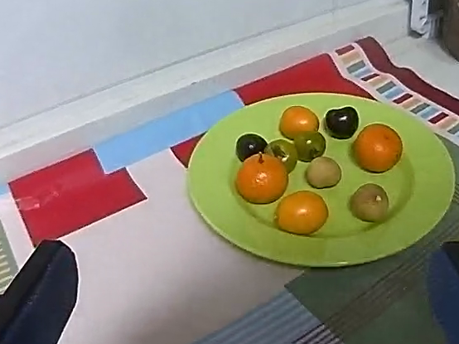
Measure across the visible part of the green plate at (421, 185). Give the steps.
True size ≈ 21.8 cm
Edge pixels: (187, 179), (454, 179)
Size in pixels = 454 − 187 = 267 px
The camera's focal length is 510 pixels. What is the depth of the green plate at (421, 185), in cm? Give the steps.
Depth = focal length × true size / size in pixels = 510 × 21.8 / 267 = 41.6 cm
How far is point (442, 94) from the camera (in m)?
0.531
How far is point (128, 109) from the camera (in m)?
0.467
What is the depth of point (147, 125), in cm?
48.1
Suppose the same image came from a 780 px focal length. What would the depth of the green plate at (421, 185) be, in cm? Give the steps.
Depth = focal length × true size / size in pixels = 780 × 21.8 / 267 = 63.7 cm
